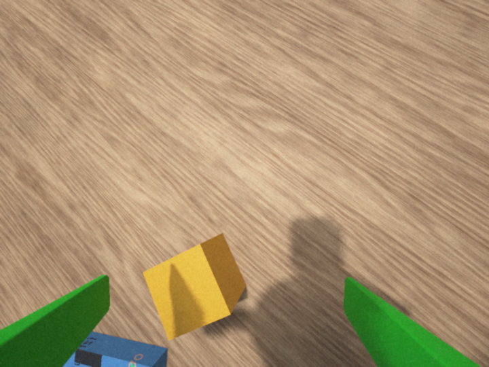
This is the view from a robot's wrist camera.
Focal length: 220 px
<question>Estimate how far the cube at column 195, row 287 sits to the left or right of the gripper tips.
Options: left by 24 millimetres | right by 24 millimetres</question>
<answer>left by 24 millimetres</answer>
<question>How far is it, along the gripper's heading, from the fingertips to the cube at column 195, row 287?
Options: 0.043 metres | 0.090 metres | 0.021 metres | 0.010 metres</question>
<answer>0.043 metres</answer>
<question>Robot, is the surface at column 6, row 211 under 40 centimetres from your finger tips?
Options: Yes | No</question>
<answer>Yes</answer>
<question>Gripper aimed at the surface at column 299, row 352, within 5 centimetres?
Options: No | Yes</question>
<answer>No</answer>
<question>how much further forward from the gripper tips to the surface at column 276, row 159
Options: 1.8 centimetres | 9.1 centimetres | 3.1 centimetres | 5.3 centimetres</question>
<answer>9.1 centimetres</answer>
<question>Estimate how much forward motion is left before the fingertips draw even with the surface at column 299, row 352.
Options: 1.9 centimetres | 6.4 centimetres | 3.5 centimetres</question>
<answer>6.4 centimetres</answer>
